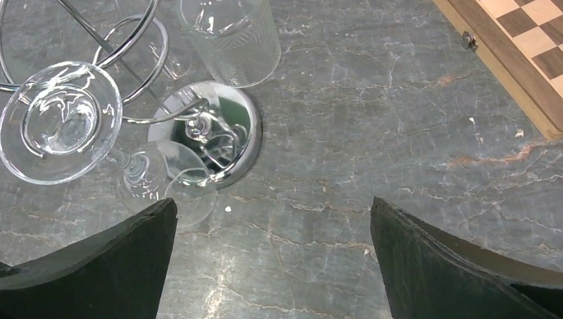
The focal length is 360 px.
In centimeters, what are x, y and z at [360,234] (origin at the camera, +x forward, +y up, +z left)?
(36.9, -7.8, -8.2)

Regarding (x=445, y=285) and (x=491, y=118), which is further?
(x=491, y=118)

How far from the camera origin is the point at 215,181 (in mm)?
403

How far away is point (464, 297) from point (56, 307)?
0.275ft

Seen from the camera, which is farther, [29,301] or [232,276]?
[232,276]

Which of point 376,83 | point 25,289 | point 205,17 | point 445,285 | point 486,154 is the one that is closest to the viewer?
point 25,289

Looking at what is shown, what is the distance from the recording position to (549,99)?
1.183 ft

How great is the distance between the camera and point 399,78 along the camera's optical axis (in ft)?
1.39

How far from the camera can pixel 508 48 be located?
38.8cm

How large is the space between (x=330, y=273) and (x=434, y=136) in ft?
0.61

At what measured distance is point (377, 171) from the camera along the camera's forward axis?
15.33 inches

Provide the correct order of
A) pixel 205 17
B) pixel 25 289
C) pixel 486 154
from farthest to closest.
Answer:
pixel 486 154
pixel 205 17
pixel 25 289

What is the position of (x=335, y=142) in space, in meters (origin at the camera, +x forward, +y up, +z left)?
(0.410, 0.019, -0.062)

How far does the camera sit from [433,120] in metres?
0.40

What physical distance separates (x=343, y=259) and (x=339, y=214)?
0.05 meters

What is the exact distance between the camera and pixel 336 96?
0.43m

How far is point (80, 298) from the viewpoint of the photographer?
0.08 m

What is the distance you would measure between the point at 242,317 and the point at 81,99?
26.7 cm

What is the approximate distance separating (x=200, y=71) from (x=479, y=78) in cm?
34.5

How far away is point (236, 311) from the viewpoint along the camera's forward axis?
36.3cm

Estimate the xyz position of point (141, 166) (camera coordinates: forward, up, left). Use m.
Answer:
(0.268, -0.005, 0.107)

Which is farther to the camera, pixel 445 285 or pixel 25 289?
pixel 445 285

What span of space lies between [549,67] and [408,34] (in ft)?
0.50
